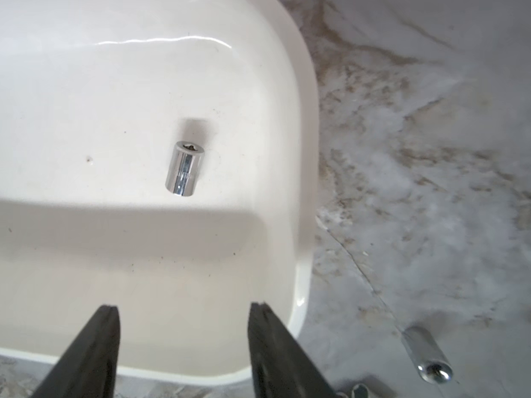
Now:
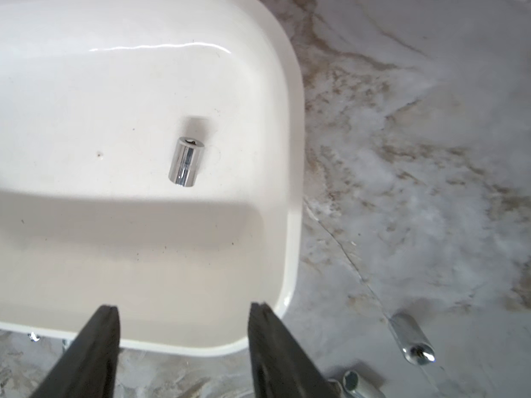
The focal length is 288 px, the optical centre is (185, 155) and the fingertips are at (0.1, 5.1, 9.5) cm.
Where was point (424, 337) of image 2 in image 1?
[440, 353]
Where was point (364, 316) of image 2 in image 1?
[376, 329]
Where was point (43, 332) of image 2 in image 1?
[31, 356]
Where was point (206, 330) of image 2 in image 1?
[208, 356]
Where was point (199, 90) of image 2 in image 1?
[196, 89]
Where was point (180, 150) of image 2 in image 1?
[178, 156]
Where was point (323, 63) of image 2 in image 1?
[335, 57]
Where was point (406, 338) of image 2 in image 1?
[421, 354]
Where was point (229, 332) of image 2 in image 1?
[232, 358]
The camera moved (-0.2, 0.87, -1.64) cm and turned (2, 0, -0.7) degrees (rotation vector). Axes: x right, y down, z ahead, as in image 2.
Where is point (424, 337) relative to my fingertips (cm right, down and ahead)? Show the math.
In image 1: (440, 353)
Lens distortion: small
Corrected for the turn = (440, 353) rotated by (-2, 0, 0.7) degrees = (444, 371)
Disparity in y = 371 - 337 = 34 px
Pixels from centre = 371 - 155 = 216 px
Depth = (focal length * move down - pixels from centre * move ahead) / disparity = (288 * 0.87 - 216 * (-1.64)) / 34 = (250.56 - (-354.24)) / 34 = 604.8 / 34 = 17.8 cm
Right of the camera ~ 14.8 cm
Down from the camera ~ 10.5 cm
Offset = (right, down, depth) - fingertips = (14.8, 10.5, 17.8) - (0.1, 5.1, 9.5) = (14.7, 5.4, 8.3) cm
Is that point where the fingertips would close? no
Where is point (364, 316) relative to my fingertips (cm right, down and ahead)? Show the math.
In image 1: (376, 329)
Lens distortion: small
Corrected for the turn = (376, 329) rotated by (-2, 0, 0.7) degrees = (378, 345)
Disparity in y = 345 - 316 = 29 px
Pixels from centre = 345 - 155 = 190 px
Depth = (focal length * move down - pixels from centre * move ahead) / disparity = (288 * 0.87 - 190 * (-1.64)) / 29 = (250.56 - (-311.6)) / 29 = 562.16 / 29 = 19.4 cm
Right of the camera ~ 12.1 cm
Down from the camera ~ 10.1 cm
Offset = (right, down, depth) - fingertips = (12.1, 10.1, 19.4) - (0.1, 5.1, 9.5) = (12.0, 5.0, 9.9) cm
Is that point where the fingertips would close? no
